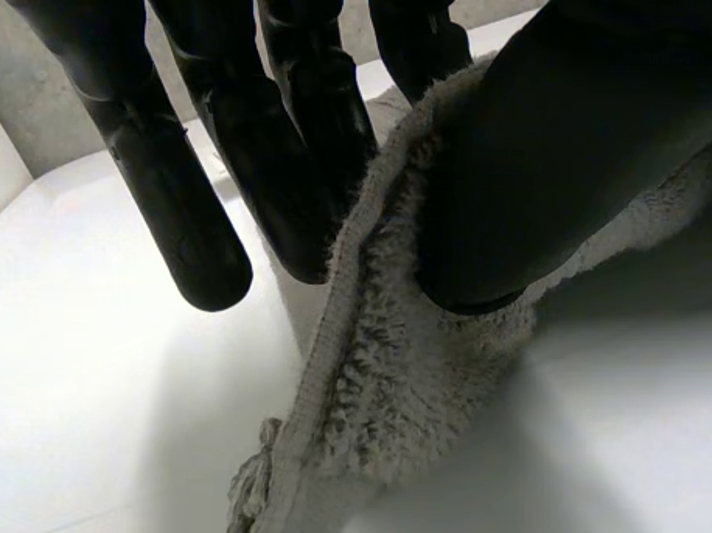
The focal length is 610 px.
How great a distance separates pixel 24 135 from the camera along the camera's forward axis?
63.0 cm

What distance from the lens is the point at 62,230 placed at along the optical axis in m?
0.439

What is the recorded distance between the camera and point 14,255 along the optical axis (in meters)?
0.424

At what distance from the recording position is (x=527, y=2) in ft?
2.104

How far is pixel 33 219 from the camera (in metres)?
0.490

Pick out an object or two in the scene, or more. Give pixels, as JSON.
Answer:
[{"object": "towel", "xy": [387, 376]}, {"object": "counter", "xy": [698, 501]}]

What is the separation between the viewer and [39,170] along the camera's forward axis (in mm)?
641

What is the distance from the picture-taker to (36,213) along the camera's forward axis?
501 mm

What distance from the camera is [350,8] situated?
620mm
